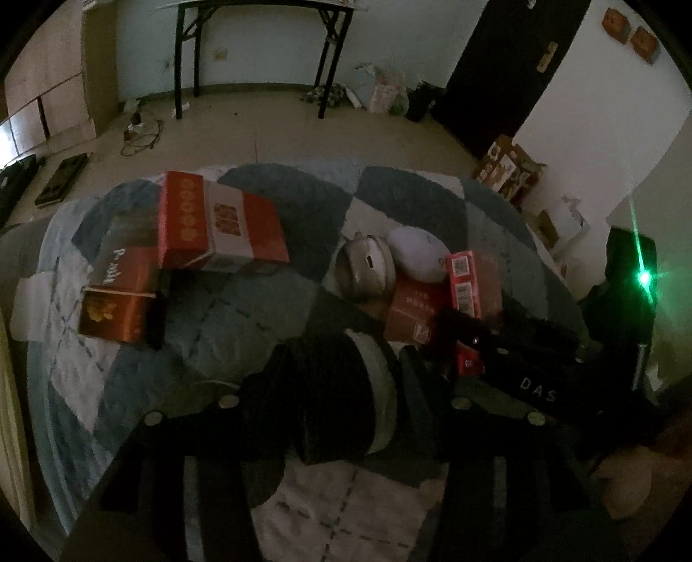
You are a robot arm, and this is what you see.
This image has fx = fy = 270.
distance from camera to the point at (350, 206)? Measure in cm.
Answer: 26.0 cm
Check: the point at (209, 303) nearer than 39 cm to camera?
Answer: Yes
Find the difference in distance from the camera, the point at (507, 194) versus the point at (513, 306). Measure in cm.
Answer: 84.2 cm
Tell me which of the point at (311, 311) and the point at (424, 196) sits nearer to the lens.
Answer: The point at (311, 311)
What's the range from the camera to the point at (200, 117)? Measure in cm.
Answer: 114.9 cm
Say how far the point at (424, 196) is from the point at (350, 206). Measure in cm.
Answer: 10.2 cm
